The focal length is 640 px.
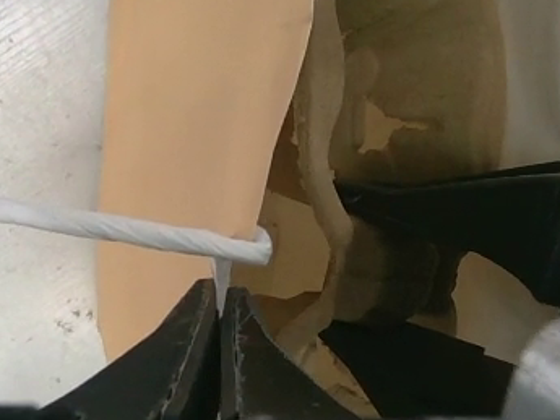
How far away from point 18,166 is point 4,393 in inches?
5.43

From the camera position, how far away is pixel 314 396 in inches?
3.25

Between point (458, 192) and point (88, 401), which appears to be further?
point (458, 192)

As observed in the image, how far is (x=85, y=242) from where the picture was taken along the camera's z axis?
37.1 cm

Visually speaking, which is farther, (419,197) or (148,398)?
(419,197)

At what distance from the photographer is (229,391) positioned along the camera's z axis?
0.085 m

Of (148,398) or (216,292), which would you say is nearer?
(148,398)

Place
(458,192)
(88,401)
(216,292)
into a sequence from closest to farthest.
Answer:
(88,401) < (216,292) < (458,192)

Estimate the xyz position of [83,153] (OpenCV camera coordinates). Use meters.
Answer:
(-0.113, -0.033, 0.362)

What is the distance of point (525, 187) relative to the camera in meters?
0.152

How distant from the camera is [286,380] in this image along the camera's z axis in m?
0.088

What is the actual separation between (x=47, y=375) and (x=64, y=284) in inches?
2.30

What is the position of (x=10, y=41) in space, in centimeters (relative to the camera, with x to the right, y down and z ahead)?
(-14.6, -9.2, 33.8)

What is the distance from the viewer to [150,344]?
101 millimetres

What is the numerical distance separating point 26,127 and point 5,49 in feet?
0.141

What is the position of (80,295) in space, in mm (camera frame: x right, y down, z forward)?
(-120, 52, 377)

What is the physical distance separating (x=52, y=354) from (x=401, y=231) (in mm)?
259

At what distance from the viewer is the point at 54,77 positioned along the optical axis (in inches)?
13.75

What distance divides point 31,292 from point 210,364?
0.300 m

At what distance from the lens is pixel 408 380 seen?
0.183 metres

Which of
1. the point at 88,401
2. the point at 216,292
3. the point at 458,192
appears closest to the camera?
the point at 88,401

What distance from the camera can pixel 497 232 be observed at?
15.8 cm

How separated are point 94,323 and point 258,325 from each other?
0.295m
